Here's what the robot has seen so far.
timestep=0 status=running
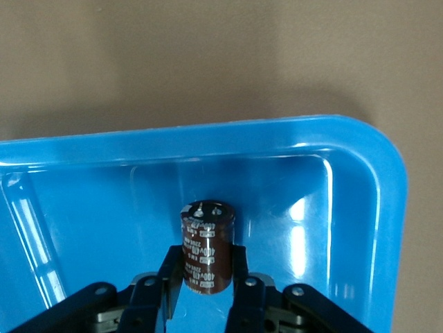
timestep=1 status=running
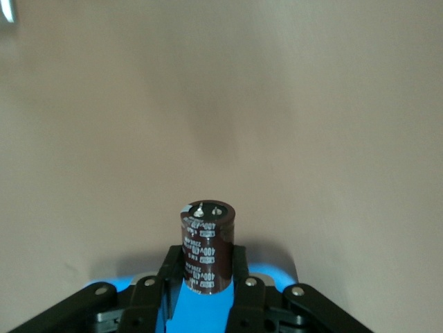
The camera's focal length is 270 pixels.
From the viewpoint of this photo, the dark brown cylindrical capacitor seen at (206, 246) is 138mm away.
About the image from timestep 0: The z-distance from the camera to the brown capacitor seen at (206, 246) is 138mm.
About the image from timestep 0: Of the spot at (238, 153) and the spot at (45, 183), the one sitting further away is the spot at (45, 183).
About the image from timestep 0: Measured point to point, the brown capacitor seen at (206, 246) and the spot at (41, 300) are 162mm apart.
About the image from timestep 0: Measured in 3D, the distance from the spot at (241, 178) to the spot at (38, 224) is 148mm.
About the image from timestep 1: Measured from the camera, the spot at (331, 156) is 255mm away.
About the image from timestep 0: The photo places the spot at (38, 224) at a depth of 187mm.
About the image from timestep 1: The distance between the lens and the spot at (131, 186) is 312mm.
